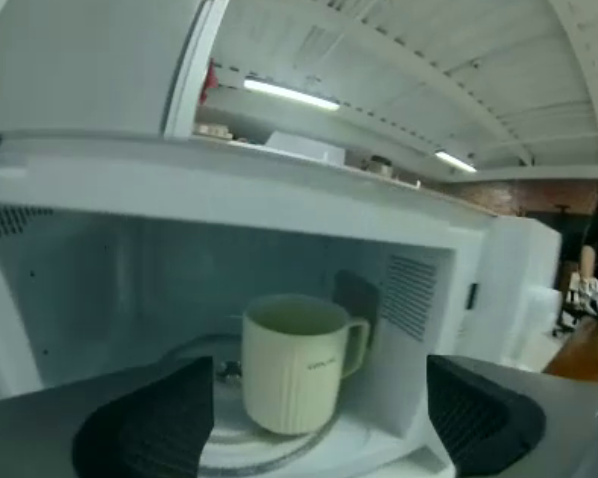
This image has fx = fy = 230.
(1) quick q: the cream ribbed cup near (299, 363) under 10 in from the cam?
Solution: yes
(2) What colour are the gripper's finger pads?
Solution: Black.
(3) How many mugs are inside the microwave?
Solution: One mug.
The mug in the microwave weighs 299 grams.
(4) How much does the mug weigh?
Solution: The mug weighs 299 grams.
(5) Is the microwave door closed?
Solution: No, the microwave door is open.
